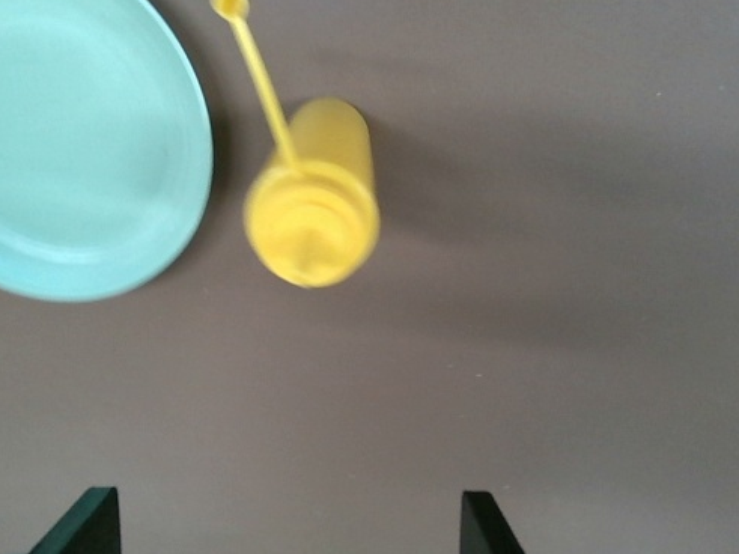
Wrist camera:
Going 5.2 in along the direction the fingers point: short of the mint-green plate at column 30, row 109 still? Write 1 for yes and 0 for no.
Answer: 1
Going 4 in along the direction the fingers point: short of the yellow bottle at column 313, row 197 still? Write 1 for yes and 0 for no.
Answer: 0
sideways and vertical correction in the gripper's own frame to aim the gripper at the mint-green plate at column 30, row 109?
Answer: Aligning the claw with the mint-green plate at column 30, row 109 in the gripper frame takes 160 mm to the left and 143 mm up.
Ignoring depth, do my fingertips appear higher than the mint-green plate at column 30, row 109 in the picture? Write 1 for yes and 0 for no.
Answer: 0.
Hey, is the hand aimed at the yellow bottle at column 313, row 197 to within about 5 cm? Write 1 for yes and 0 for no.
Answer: 0
